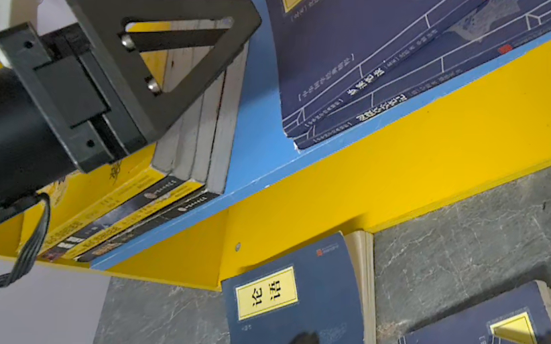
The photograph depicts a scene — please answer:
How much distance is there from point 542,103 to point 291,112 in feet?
0.63

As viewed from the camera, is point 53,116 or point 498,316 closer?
point 53,116

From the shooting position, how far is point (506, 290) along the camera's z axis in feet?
1.00

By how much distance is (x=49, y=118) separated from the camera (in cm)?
21.2

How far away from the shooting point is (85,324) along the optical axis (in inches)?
33.80

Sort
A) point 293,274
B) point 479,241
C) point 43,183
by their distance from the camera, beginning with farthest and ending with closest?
1. point 293,274
2. point 479,241
3. point 43,183

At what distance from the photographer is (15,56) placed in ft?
0.69

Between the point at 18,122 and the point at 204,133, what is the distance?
15.1cm

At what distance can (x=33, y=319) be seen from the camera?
2.717 ft

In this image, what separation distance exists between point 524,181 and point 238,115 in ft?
0.76

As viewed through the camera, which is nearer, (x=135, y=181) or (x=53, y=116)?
(x=53, y=116)

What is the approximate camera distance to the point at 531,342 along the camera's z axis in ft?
0.88

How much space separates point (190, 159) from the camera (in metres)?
0.36

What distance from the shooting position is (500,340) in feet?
0.92

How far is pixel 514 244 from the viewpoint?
0.31 m

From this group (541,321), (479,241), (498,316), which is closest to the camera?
(541,321)

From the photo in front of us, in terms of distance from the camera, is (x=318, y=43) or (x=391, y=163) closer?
(x=318, y=43)

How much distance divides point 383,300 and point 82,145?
27.0 centimetres

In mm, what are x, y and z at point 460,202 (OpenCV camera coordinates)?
(152, 26, 356)

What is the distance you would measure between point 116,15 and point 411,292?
284 millimetres

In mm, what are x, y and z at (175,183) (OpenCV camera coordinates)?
(-63, 5, 357)

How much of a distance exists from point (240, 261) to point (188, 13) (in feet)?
1.23

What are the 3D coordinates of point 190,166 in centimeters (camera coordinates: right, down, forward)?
(-5.4, -0.6, 35.5)
